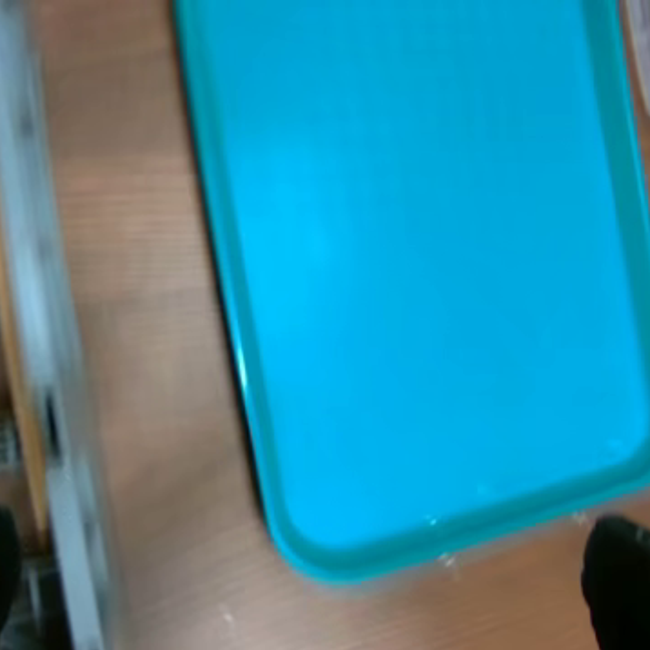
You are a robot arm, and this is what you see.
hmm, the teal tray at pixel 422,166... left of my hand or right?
right
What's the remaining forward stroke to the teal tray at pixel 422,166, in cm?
30.4 centimetres
